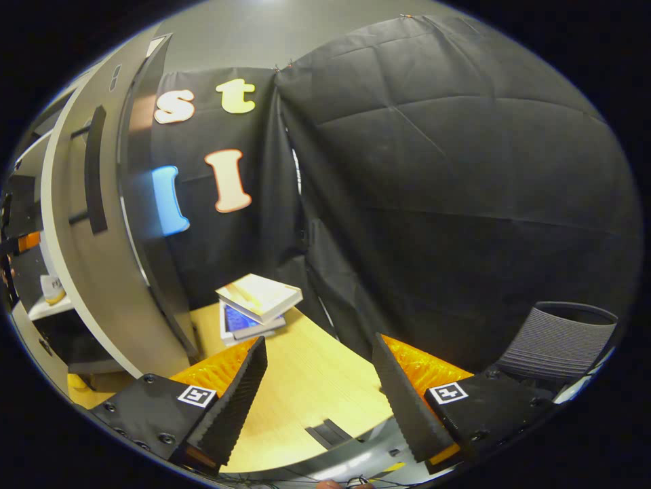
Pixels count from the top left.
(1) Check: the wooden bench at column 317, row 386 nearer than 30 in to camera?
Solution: yes
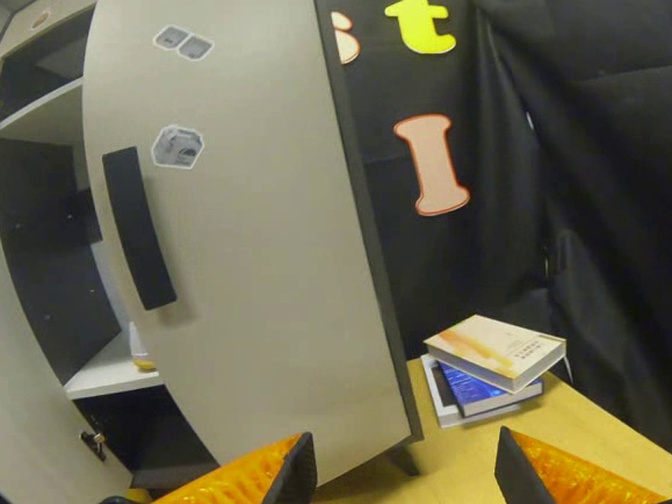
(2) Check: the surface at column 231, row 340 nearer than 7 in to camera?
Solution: no
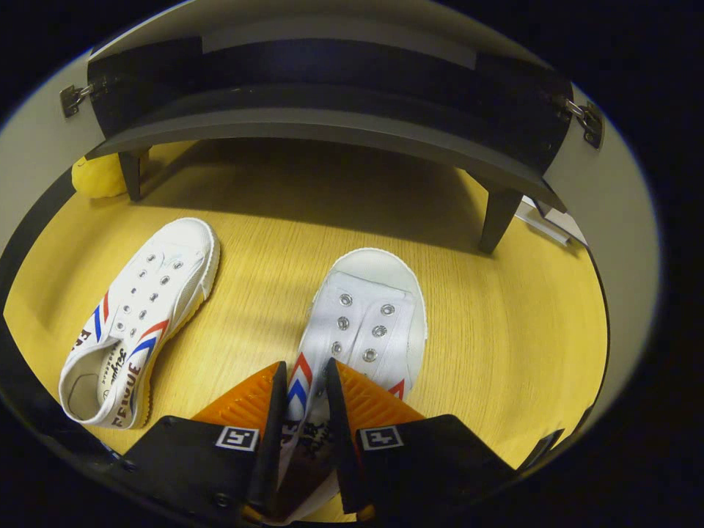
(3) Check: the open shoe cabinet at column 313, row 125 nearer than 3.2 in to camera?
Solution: no
